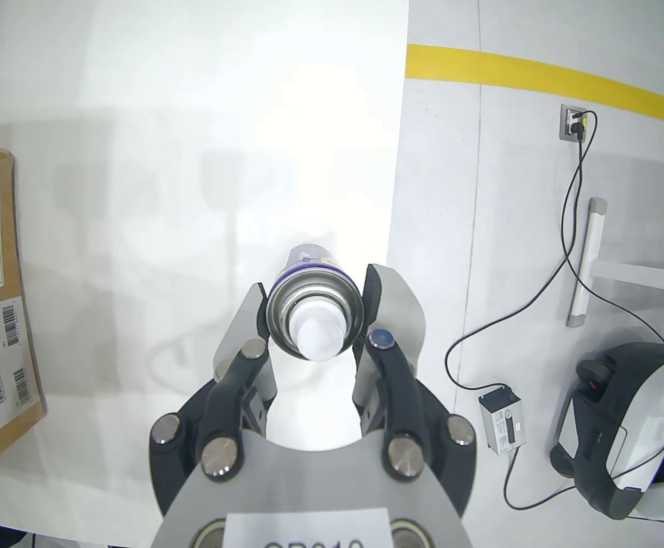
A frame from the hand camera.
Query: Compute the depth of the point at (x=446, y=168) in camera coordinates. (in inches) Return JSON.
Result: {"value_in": 29.5}
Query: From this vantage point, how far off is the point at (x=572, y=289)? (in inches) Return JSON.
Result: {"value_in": 35.0}
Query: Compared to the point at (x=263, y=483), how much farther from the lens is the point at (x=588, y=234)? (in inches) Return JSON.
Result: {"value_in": 30.3}
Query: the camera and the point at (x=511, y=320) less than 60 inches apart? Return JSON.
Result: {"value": true}
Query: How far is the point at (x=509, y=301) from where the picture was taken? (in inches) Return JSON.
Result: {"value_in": 34.0}
